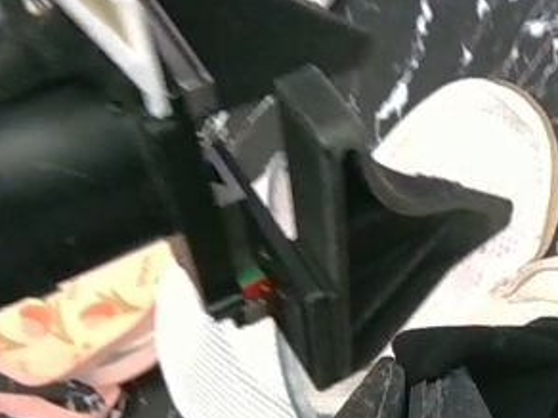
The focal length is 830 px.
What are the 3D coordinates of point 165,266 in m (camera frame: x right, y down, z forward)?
(-0.068, 0.037, 0.546)

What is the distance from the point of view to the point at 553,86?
47.6cm

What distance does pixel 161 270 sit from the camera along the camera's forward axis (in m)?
0.56

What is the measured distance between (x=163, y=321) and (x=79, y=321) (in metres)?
0.08

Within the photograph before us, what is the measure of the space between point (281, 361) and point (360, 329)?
213 mm

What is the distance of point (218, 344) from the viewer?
476 millimetres

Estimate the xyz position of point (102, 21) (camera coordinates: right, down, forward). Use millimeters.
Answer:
(-35, -38, 186)

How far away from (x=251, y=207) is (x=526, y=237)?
10.01 inches

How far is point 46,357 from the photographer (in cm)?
57.0

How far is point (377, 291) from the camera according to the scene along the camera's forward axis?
232 millimetres

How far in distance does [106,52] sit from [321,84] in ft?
0.17

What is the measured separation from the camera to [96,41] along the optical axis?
0.20m

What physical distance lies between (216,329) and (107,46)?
302mm

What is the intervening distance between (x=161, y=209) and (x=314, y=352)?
0.05 m

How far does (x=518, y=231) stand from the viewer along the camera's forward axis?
43.4 cm

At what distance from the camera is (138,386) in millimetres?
571

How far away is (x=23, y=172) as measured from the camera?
0.677ft

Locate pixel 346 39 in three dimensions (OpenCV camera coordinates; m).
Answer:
(0.026, -0.062, 0.311)
